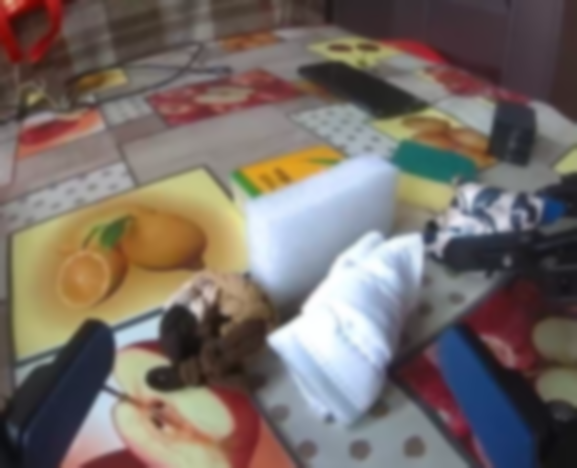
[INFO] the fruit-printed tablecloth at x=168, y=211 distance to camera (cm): 25.1
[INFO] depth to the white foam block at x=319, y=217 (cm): 17.7
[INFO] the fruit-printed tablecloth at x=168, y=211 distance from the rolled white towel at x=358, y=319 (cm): 16.2
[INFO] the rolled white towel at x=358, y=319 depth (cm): 13.6
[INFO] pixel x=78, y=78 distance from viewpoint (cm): 49.3
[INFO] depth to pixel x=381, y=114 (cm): 36.9
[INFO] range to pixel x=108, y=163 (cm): 30.3
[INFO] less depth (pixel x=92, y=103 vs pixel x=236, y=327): pixel x=236, y=327
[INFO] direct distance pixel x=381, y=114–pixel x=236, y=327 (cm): 29.0
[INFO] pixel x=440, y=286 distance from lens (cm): 19.9
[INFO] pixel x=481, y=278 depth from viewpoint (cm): 20.2
